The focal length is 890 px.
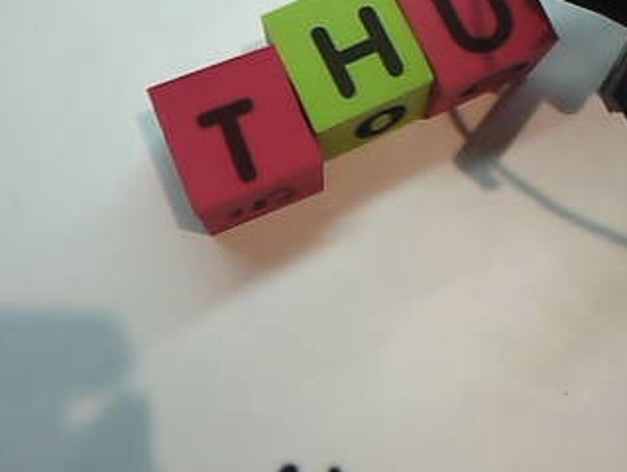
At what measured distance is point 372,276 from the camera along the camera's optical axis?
1.208 feet

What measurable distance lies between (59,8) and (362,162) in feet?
0.480

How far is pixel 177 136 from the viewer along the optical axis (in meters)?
0.328

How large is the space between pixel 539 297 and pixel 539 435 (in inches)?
2.12

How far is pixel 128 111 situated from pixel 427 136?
0.127 m

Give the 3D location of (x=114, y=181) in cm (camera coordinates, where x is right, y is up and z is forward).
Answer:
(-8.1, 2.3, 37.6)

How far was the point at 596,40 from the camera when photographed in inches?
15.04

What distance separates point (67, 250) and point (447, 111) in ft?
0.545

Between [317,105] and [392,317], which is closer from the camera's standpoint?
[317,105]

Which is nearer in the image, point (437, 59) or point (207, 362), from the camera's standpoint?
point (437, 59)

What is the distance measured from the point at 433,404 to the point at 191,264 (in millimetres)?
112

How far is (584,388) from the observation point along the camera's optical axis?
0.359m

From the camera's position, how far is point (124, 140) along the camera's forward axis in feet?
1.244

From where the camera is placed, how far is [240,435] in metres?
0.360

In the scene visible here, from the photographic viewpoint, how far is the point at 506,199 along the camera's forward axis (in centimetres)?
37.2

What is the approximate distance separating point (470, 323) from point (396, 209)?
0.056 metres

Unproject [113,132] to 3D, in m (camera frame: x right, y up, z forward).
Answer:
(-0.083, 0.043, 0.380)

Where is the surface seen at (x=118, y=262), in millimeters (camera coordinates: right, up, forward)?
(-78, -10, 371)

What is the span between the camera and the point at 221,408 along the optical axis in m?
0.362

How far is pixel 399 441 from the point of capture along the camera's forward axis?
1.174 feet

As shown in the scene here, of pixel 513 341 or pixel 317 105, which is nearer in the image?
pixel 317 105
